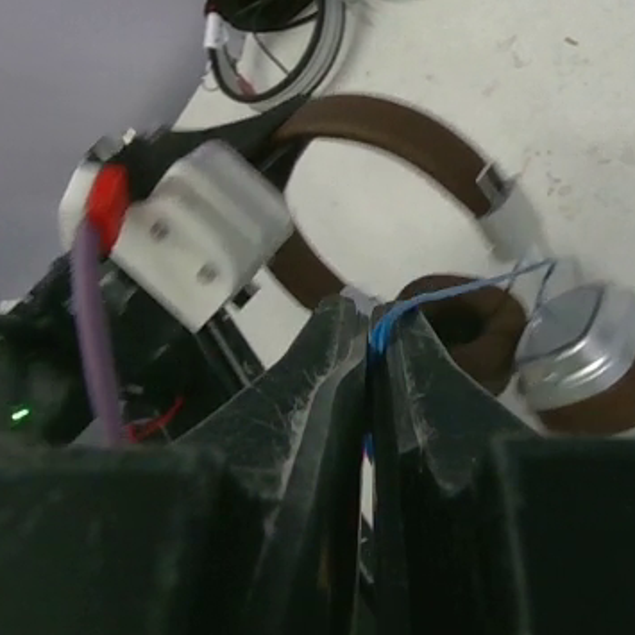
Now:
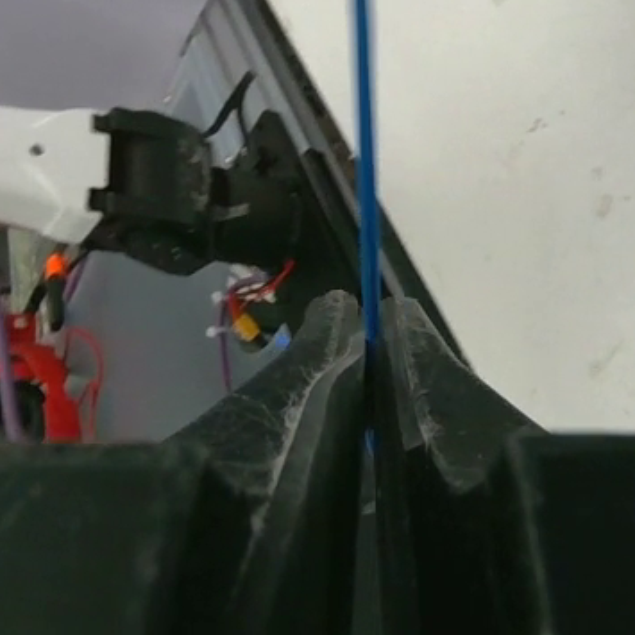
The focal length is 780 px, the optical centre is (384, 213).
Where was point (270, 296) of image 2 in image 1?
[163, 427]
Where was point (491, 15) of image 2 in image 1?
[328, 215]
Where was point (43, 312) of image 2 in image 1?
out of view
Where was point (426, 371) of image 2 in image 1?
on the gripper
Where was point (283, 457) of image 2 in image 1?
on the gripper
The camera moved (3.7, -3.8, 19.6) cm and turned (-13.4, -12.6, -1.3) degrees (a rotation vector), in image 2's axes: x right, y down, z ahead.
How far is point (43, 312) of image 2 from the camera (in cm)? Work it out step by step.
Same point in image 1: out of view, so can't triangulate
Depth ≈ 96.1 cm
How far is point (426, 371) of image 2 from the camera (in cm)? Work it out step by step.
Same point in image 1: it moves with the camera, so can't triangulate
Depth ≈ 10.0 cm
